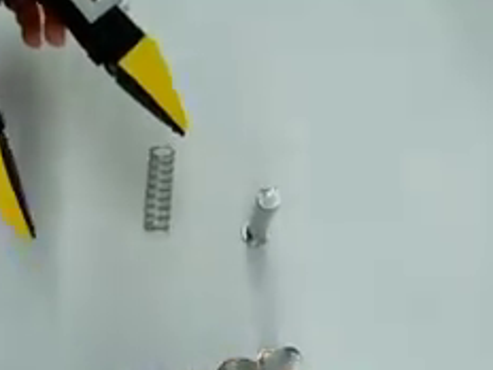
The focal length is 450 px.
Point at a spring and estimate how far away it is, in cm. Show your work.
Location: (160, 158)
Endpoints: (156, 231), (162, 146)
Size in pixels = √((162 - 156)² + (231 - 146)²) = 85 px
True size ≈ 5.4 cm
Distance from the camera = focal length × true size / size in pixels = 450 × 5.4 / 85 = 28.6 cm
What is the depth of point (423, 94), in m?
0.317
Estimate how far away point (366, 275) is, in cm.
25.8
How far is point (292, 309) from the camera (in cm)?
24.8
